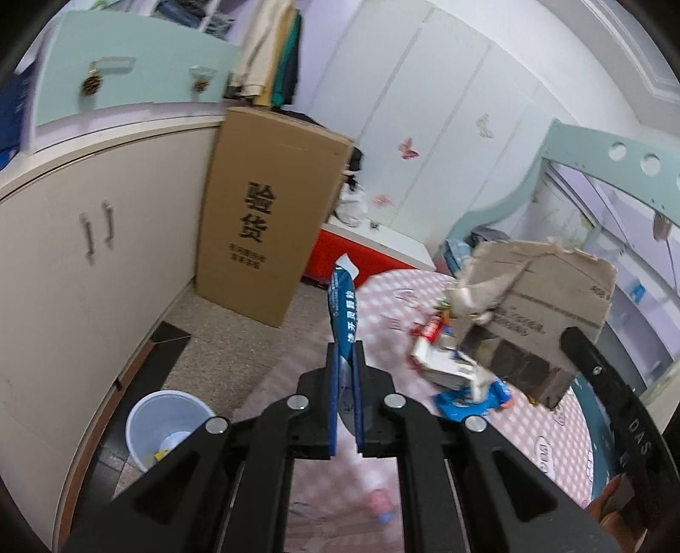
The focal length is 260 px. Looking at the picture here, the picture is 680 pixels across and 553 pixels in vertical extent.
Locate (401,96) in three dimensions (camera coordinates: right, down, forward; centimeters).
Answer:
(32.3, -101.3, 112.4)

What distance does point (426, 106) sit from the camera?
114.2 cm

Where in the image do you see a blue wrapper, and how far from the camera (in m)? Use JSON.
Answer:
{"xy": [343, 311], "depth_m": 0.131}

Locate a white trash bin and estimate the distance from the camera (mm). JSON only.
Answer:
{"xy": [164, 430], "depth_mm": 534}

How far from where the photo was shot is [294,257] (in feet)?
3.092

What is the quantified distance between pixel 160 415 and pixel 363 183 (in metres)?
1.448

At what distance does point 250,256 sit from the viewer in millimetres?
945

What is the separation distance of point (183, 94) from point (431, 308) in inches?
33.92

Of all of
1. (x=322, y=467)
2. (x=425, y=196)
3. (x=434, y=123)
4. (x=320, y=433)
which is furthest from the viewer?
(x=425, y=196)

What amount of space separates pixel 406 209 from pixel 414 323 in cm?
130.3

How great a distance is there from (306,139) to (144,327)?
0.826 meters

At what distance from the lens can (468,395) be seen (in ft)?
0.773

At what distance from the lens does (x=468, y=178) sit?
1.345 metres

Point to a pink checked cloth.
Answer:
[548, 447]

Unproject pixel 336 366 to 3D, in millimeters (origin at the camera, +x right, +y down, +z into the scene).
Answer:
(-2, 32, 100)

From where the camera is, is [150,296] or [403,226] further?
[403,226]

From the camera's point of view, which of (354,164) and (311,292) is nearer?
(354,164)

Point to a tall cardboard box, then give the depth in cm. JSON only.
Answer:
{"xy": [268, 217], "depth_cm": 85.2}

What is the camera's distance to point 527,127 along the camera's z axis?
108.8cm

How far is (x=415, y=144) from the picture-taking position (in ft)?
4.189

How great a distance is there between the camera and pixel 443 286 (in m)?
0.464
